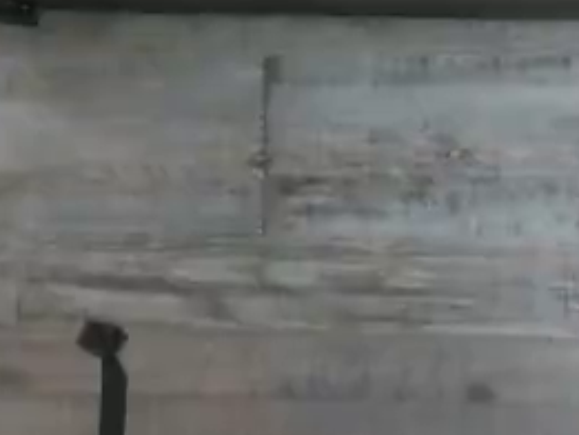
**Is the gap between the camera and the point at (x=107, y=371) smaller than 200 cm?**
Yes.

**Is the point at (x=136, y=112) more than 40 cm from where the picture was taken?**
Yes.

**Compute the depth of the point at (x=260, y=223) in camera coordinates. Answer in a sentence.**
The camera is 96.1 cm from the point at (x=260, y=223).

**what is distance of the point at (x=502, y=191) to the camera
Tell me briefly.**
95.3 cm, roughly.

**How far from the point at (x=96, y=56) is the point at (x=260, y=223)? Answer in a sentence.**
It's about 17.4 cm.

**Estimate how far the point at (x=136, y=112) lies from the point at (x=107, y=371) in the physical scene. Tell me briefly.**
approx 19.1 cm

